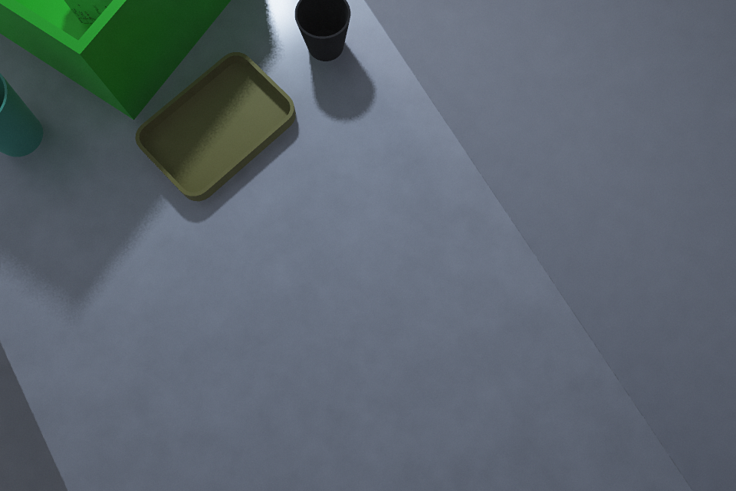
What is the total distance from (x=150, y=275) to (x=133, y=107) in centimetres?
23.0

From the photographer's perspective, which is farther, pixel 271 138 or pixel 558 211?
pixel 558 211

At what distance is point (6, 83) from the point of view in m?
0.746

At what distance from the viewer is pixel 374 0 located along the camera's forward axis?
197.8 centimetres

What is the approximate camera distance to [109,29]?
711 millimetres

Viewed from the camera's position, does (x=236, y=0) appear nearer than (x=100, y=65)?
No

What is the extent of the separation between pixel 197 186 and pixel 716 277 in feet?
5.119

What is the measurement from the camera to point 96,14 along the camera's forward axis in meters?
0.864

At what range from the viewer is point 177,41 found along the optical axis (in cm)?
84.2

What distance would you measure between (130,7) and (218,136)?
0.194 metres

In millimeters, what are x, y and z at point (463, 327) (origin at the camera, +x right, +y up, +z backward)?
(122, -106, -795)

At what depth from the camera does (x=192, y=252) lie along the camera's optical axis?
81.4cm

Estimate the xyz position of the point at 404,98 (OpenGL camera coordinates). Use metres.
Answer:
(0.051, 0.206, -0.869)

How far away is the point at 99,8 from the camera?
2.781ft

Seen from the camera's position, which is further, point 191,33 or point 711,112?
point 711,112

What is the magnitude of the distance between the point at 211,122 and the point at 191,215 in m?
0.135

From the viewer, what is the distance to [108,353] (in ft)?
2.566
